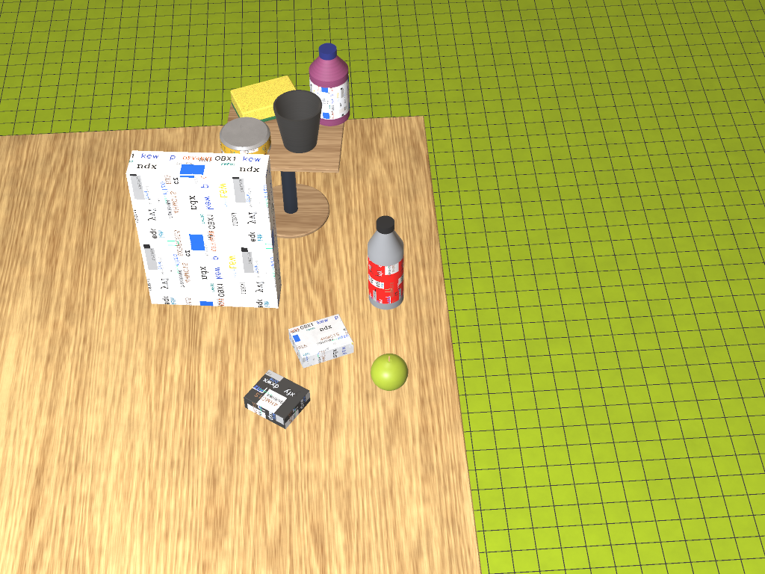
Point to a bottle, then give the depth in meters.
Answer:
(331, 85), 2.300 meters

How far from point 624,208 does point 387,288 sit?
126.5 cm

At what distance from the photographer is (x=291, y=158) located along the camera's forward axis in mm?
2309

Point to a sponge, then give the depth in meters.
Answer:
(260, 98), 2.368 meters

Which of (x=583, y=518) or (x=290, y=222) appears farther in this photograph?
(x=583, y=518)

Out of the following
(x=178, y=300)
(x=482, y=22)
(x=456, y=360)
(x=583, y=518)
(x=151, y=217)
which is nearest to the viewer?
(x=151, y=217)

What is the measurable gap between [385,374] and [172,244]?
1.345 ft

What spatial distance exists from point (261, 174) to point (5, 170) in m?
0.701

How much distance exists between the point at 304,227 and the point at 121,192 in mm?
359

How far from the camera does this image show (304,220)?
248.0 cm

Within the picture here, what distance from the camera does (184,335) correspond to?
7.563ft

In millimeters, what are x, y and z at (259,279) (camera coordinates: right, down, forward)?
(-205, -13, 2293)

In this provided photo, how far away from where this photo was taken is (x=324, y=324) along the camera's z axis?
2282 millimetres

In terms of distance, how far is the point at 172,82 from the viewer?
375.8cm

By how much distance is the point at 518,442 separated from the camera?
291.7 centimetres

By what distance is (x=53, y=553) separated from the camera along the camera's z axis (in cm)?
201.8

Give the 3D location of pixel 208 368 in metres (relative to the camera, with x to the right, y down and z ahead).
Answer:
(-0.285, 0.134, 2.255)

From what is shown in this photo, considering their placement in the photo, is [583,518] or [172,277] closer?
[172,277]

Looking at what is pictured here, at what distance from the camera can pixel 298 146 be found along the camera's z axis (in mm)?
2303
